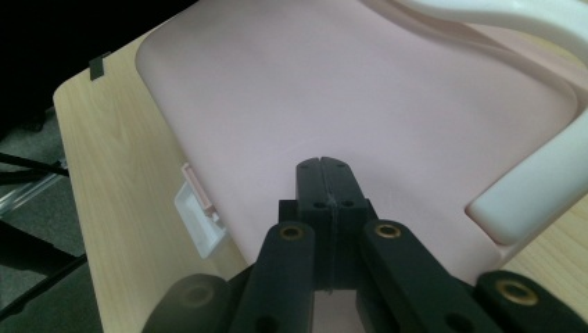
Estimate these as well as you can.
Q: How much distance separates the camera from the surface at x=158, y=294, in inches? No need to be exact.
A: 11in
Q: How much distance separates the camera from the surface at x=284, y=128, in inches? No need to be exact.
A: 6in
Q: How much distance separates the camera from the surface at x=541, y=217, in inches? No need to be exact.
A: 4in
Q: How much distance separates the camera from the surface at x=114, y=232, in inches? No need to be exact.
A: 12in
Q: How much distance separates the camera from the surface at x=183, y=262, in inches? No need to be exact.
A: 11in
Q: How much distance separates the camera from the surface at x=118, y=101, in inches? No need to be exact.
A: 16in
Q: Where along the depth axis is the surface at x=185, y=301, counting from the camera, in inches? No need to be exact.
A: 2in
